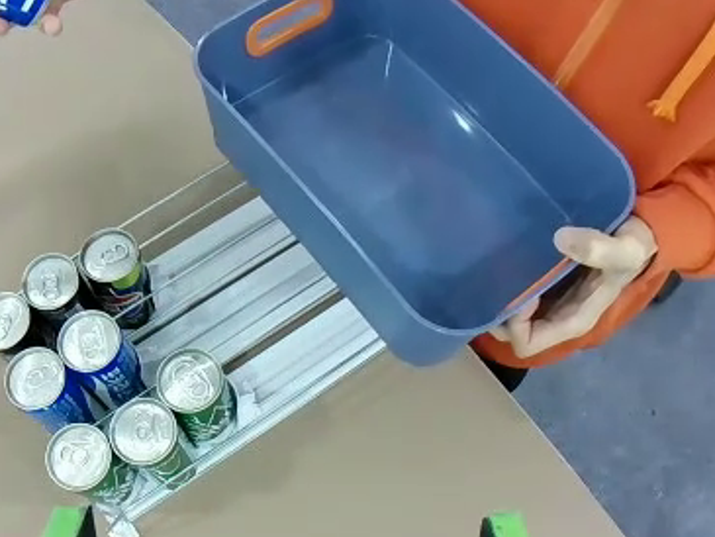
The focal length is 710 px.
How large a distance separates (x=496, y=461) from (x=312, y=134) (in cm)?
35.0

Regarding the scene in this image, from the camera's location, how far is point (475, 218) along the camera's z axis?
526 mm

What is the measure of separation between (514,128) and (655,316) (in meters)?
1.412

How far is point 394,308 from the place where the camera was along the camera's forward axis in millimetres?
431

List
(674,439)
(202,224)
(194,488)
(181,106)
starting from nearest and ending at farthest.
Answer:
(194,488)
(202,224)
(181,106)
(674,439)

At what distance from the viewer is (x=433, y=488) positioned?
634 mm

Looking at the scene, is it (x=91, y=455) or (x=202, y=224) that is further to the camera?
(x=202, y=224)

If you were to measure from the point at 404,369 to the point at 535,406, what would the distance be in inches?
41.15

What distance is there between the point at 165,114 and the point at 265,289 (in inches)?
10.12

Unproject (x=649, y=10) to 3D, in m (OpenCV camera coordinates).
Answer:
(0.201, -0.177, 0.433)

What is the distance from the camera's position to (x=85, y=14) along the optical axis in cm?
85.7

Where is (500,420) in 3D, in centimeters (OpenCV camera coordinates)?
(14.1, 14.6, 66.8)

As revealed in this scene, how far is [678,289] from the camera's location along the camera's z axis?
179.5cm

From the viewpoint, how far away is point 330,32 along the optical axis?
1.839 feet

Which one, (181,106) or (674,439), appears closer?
(181,106)

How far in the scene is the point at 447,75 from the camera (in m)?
0.555

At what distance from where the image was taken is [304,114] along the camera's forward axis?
553 mm

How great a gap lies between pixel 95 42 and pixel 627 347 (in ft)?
4.709

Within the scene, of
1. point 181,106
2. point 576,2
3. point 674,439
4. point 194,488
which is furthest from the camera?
point 674,439

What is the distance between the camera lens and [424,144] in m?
0.551

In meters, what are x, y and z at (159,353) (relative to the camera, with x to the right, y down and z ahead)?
(-0.191, 0.082, 0.661)

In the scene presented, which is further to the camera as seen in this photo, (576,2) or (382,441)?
(382,441)

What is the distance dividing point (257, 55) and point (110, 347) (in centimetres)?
25.4
